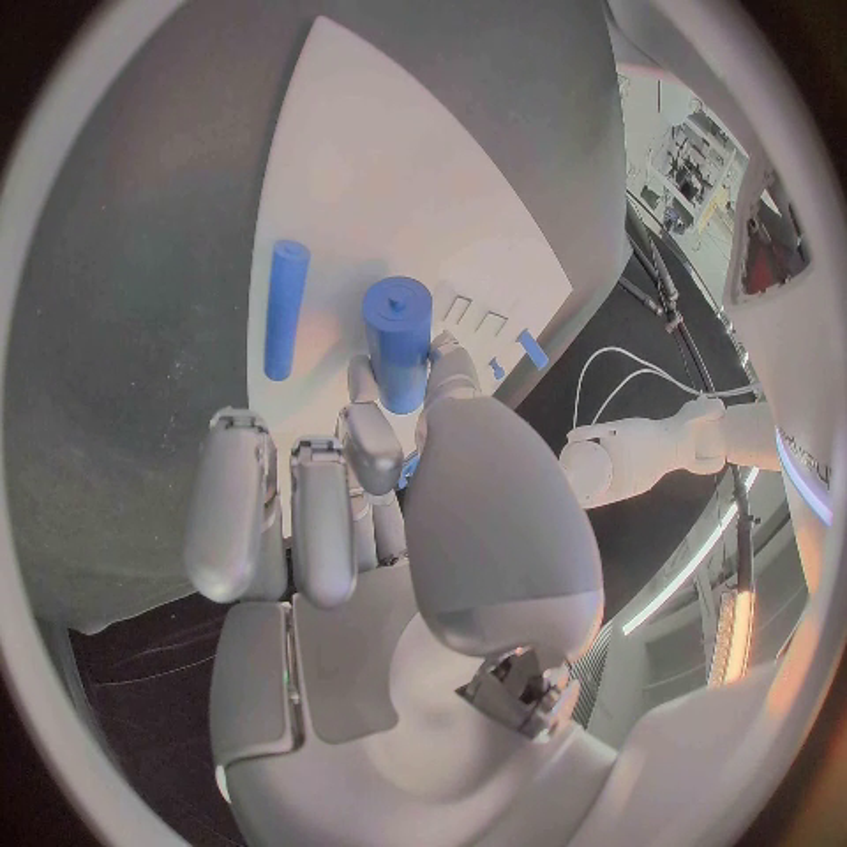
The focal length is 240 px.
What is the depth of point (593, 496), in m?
0.300
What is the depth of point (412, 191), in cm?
8.8
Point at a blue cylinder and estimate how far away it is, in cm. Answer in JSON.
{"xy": [290, 265], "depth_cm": 7.0}
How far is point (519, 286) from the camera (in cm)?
20.2
